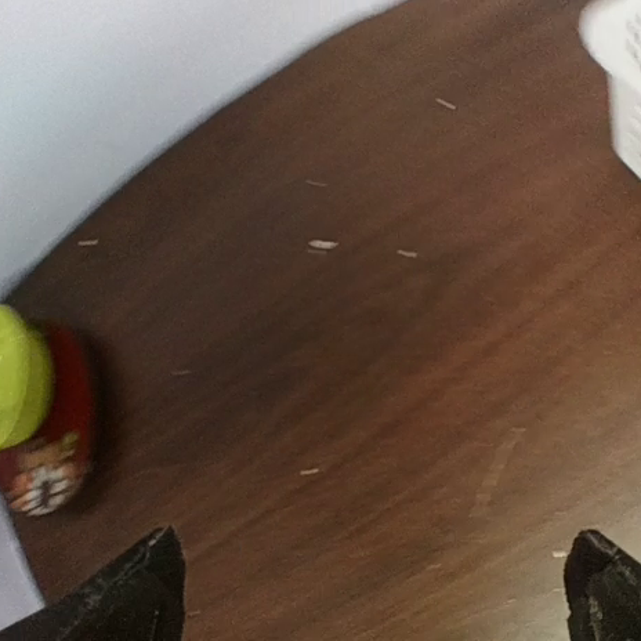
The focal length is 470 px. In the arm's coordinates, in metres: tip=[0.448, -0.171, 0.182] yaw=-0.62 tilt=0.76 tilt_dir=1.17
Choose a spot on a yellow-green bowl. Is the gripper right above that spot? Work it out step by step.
Yellow-green bowl: pixel (0, 377)
Going straight down, the gripper lands at: (433, 507)
Error right in the picture ≈ -0.338 m
Error up in the picture ≈ 0.071 m
Picture right, in the arm's axes = (cos(yaw), sin(yaw)) = (cos(-0.62), sin(-0.62)) = (0.814, -0.581)
Picture up, in the arm's axes = (-sin(yaw), cos(yaw)) = (0.581, 0.814)
Move = error right × picture right + error up × picture up = -0.338 × (0.814, -0.581) + 0.071 × (0.581, 0.814) = (-0.234, 0.254) m
Goal = tip + move = (0.448, -0.171) + (-0.234, 0.254) = (0.214, 0.083) m
Distance to move = √((-0.234)² + 0.254²) = 0.345 m
Lined up (within 0.02 m)? 0.345 ≥ 0.02, so no
